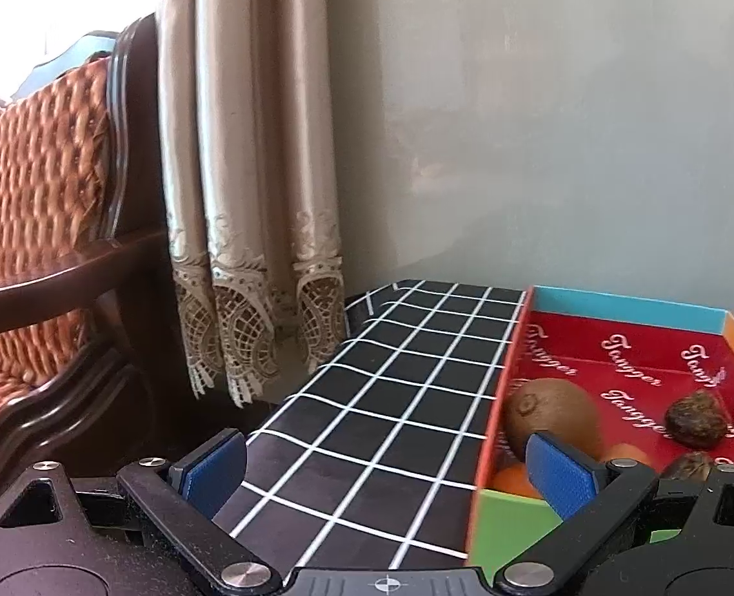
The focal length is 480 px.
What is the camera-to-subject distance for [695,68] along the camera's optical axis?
39.2 centimetres

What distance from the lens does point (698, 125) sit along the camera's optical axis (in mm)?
412

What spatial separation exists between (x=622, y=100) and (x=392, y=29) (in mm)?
281

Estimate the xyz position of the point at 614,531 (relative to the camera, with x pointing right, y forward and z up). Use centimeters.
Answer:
(4.2, 6.7, -3.9)

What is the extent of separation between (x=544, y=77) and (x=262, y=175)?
1.101 ft

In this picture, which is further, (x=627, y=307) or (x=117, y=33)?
(x=117, y=33)

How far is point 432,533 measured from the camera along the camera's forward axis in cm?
20.6

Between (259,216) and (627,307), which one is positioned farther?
(259,216)

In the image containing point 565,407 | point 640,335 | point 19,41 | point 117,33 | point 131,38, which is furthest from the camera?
point 19,41

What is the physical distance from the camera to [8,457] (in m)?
0.423

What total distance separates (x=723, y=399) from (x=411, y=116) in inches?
17.63

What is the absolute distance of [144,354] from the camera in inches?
23.45

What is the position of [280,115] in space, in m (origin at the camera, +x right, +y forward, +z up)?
(-0.102, 0.528, 0.212)

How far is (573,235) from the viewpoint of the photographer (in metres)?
0.512

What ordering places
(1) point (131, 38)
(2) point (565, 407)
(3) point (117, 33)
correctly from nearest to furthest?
(2) point (565, 407)
(1) point (131, 38)
(3) point (117, 33)

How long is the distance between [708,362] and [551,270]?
247mm

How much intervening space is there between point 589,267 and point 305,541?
447 millimetres

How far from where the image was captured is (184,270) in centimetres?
52.6

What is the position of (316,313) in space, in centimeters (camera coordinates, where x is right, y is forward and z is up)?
(-6.2, 58.5, -1.9)

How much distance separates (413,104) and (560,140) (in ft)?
0.584

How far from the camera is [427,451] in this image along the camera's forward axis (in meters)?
0.265

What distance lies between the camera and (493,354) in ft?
1.234

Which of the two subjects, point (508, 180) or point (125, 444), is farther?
point (125, 444)
